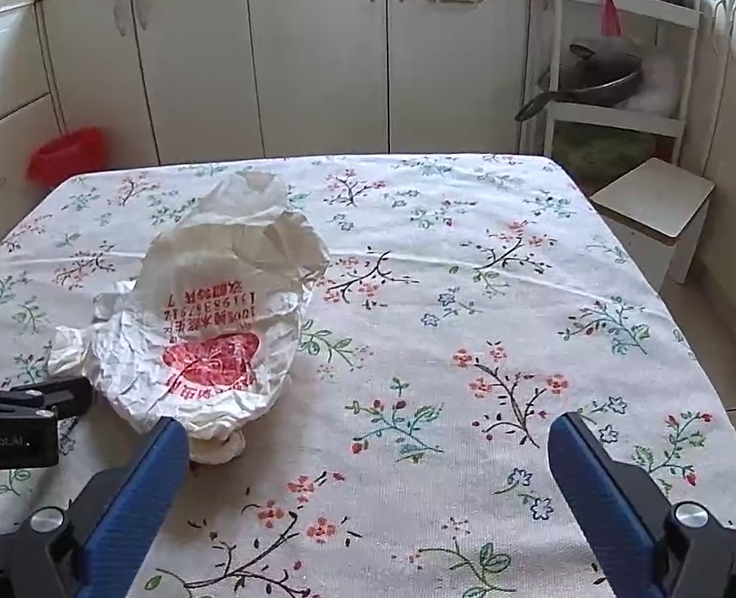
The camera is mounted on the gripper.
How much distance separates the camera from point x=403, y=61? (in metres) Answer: 1.110
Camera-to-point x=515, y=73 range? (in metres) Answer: 1.086
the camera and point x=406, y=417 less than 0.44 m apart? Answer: Yes.
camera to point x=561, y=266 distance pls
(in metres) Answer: 0.266
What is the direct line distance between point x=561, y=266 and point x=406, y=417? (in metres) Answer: 0.145
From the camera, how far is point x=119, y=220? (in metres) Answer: 0.337
